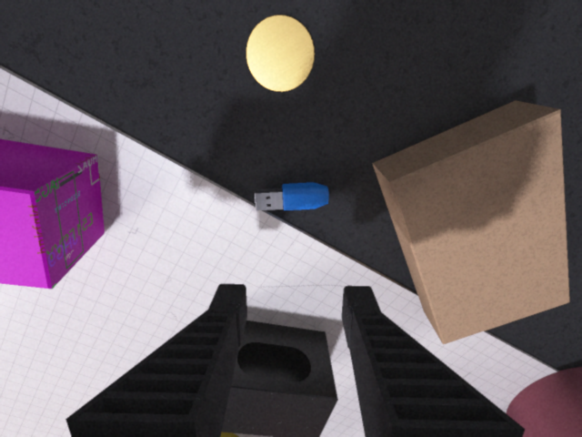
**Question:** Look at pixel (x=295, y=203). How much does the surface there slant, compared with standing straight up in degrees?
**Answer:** 87°

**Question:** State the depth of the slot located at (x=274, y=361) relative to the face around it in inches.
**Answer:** 0.4 inches

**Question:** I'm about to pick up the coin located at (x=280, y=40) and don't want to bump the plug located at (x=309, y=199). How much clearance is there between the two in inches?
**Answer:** 1.5 inches

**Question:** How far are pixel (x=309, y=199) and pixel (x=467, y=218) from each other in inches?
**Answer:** 2.5 inches

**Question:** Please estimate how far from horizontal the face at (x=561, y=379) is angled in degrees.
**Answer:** 89°

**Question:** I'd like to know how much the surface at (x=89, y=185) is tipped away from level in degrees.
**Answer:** 90°

